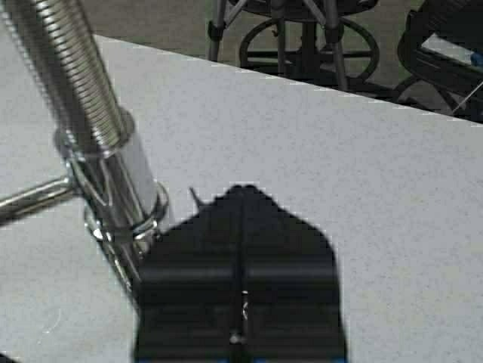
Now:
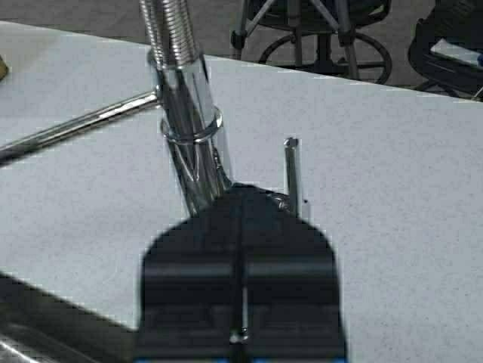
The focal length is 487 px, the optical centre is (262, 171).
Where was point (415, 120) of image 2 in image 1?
[408, 142]
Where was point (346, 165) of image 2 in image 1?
[330, 195]
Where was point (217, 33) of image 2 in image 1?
[198, 13]
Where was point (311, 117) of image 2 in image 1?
[292, 134]
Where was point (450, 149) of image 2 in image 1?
[446, 179]
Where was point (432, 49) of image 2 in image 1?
[423, 45]
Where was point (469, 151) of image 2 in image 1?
[467, 182]
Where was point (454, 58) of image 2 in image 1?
[447, 56]
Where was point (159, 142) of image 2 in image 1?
hidden
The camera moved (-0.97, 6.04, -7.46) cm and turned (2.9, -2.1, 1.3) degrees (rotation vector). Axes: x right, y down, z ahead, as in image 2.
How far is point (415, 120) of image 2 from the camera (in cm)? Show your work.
In image 1: (408, 142)
Lens distortion: small
Corrected for the turn = (408, 142) rotated by (-2.9, 2.1, -1.3) degrees = (427, 163)
Parallax in y = 163 − 120 = 43 px
Pixels from centre = 163 − 171 = -8 px
Depth = (focal length × move down − pixels from centre × move ahead) ÷ parallax = (487 × 6.04 − (-8) × (-7.46)) ÷ 43 = (2941.48 − 59.68) ÷ 43 = 2881.8 ÷ 43 = 67.0 cm
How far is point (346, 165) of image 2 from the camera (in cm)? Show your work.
In image 1: (330, 195)
Lens distortion: small
Corrected for the turn = (330, 195) rotated by (-2.9, 2.1, -1.3) degrees = (349, 218)
Parallax in y = 218 − 165 = 53 px
Pixels from centre = 218 − 171 = 47 px
Depth = (focal length × move down − pixels from centre × move ahead) ÷ parallax = (487 × 6.04 − 47 × (-7.46)) ÷ 53 = (2941.48 − (-350.62)) ÷ 53 = 3292.1 ÷ 53 = 62.1 cm
